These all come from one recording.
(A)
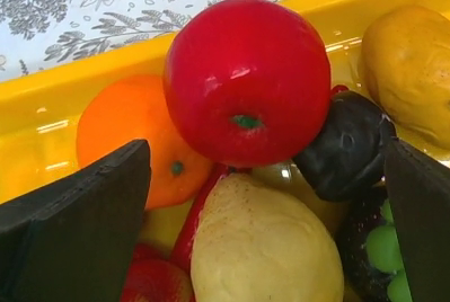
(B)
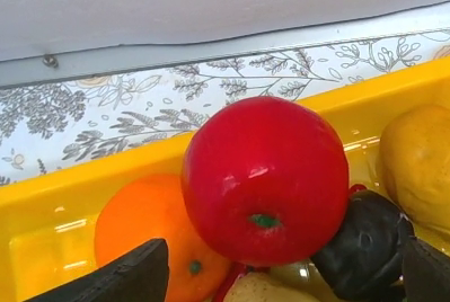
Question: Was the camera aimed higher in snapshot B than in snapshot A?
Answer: Yes

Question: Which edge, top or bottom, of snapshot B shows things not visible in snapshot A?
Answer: Top

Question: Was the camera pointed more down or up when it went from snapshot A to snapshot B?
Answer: Up

